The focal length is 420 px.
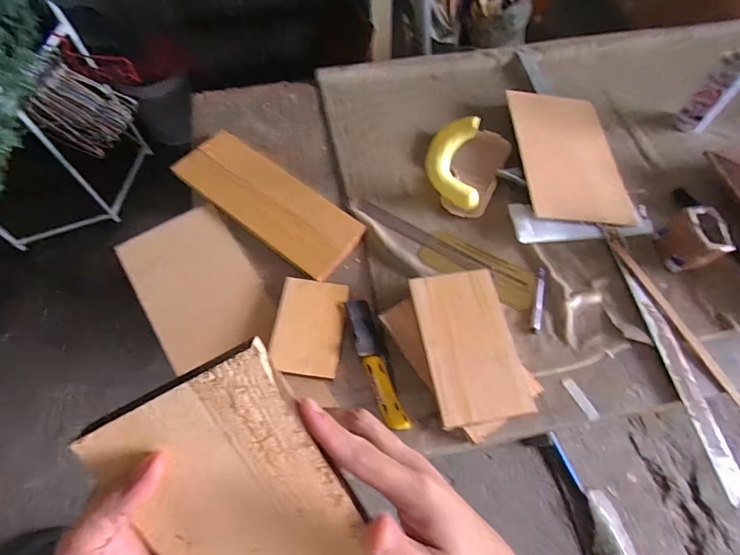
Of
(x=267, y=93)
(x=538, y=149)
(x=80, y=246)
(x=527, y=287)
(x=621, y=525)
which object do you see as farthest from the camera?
(x=80, y=246)

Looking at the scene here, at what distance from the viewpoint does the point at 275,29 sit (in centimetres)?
189.9

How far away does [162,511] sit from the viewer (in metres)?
0.241

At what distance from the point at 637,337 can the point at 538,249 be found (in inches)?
8.94

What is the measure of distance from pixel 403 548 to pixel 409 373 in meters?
0.487

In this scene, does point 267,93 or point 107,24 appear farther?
point 107,24

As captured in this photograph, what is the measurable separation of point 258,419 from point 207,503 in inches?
2.43

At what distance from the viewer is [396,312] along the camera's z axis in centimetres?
71.8

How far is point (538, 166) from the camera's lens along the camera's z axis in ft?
2.827

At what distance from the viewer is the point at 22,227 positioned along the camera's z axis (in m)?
1.598

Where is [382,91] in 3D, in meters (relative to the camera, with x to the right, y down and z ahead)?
(0.030, -0.435, 0.983)

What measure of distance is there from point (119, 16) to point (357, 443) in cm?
212.1

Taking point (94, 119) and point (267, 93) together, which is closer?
point (267, 93)

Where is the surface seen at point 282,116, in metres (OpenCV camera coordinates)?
(-0.205, -0.378, 0.983)

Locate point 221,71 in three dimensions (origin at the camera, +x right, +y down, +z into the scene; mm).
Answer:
(-688, -955, 1951)

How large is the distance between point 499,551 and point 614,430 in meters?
1.346

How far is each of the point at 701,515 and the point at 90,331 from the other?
7.095 ft

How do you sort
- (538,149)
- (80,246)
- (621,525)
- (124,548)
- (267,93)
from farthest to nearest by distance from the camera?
1. (80,246)
2. (621,525)
3. (267,93)
4. (538,149)
5. (124,548)

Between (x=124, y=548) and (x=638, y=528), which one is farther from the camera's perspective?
(x=638, y=528)

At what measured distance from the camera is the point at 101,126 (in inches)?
54.98

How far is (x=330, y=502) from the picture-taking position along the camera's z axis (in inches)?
9.89

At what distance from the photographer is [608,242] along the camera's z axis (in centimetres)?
81.0

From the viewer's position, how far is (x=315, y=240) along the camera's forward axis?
81.1 cm
